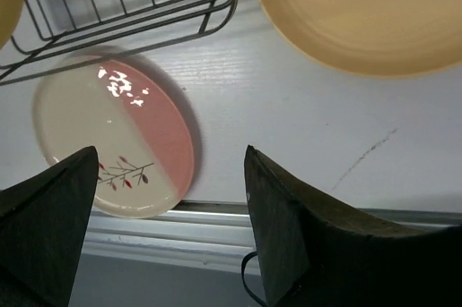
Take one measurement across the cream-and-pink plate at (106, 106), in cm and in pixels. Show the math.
Actual size ≈ 20.4 cm
Edges: (51, 76), (182, 197)
Apparent size = √((182 - 51)² + (197 - 76)²) = 178 px
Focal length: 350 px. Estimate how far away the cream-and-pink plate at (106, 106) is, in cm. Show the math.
Distance = focal length × actual size / apparent size = 350 × 20.4 / 178 = 40.1 cm
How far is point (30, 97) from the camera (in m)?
0.434
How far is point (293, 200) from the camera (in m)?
0.088
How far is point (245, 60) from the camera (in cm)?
32.1
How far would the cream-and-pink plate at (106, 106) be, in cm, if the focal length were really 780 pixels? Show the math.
Distance = focal length × actual size / apparent size = 780 × 20.4 / 178 = 89.4 cm
